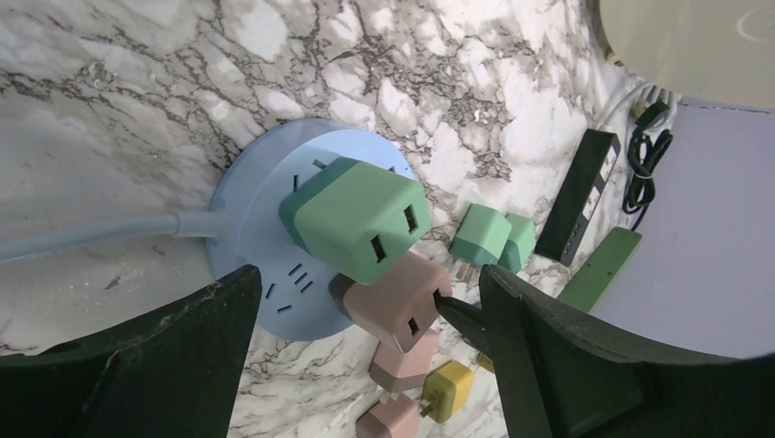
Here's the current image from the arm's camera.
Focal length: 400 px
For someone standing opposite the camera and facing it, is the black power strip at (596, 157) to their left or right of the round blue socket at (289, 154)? Left
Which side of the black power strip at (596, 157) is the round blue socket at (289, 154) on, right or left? Left
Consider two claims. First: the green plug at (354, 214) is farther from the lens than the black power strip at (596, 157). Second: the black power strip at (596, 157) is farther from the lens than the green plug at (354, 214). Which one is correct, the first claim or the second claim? The second claim
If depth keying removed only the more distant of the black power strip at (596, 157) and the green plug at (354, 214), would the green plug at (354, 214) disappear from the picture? No
